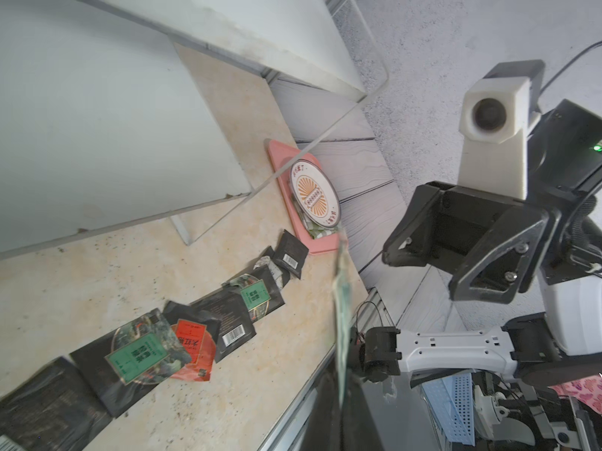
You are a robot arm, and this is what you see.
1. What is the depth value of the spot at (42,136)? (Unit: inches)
Along the camera's viewing axis, the spot at (42,136) is 7.7 inches out.
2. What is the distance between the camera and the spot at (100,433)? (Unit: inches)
The spot at (100,433) lies at roughly 10.6 inches from the camera.
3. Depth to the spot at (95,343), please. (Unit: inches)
From the look of it, the spot at (95,343) is 11.6 inches from the camera.
